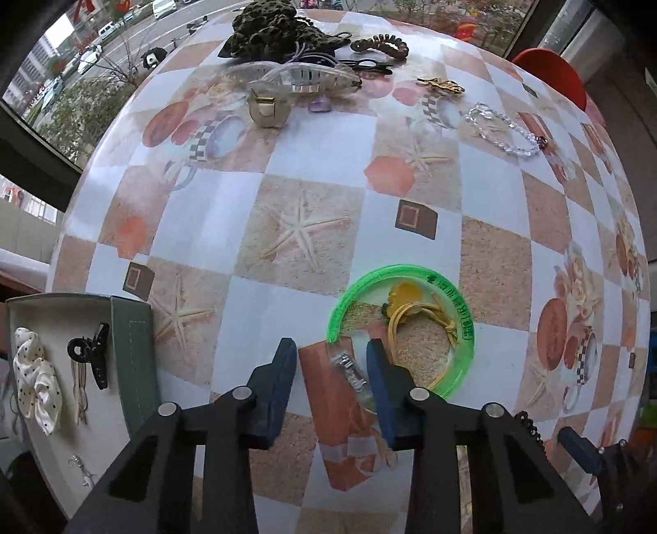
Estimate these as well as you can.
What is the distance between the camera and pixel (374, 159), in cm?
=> 14.9
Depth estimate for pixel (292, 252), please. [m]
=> 0.137
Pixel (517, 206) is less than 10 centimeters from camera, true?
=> nope
